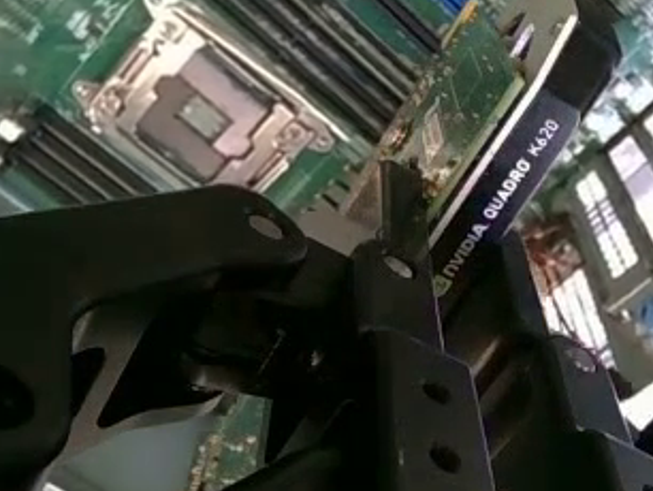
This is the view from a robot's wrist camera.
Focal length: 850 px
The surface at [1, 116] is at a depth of forty centimetres.
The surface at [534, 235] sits thirty-nine centimetres from the camera.
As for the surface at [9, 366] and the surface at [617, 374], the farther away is the surface at [617, 374].
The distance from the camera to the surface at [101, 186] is forty-one centimetres.
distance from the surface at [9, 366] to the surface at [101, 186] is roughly thirty-five centimetres
